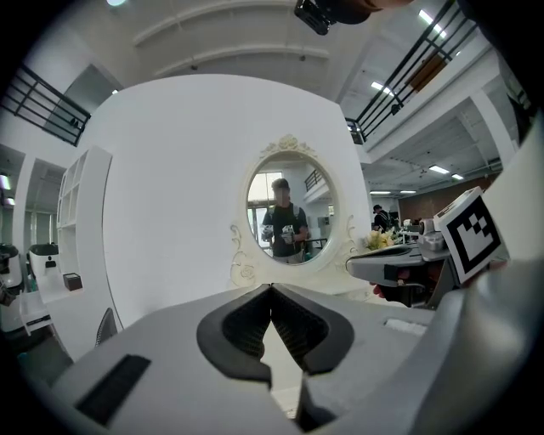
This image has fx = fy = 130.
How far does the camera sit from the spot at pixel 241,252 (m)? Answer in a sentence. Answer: The spot at pixel 241,252 lies at roughly 0.567 metres from the camera.
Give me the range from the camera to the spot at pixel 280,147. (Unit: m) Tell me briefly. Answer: The depth of the spot at pixel 280,147 is 0.583 metres.
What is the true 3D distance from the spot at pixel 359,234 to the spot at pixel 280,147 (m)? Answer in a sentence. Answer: From the spot at pixel 359,234 to the spot at pixel 280,147 it is 0.624 metres.
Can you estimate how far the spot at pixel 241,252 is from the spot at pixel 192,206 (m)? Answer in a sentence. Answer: Measured in 3D, the distance from the spot at pixel 192,206 to the spot at pixel 241,252 is 0.341 metres.
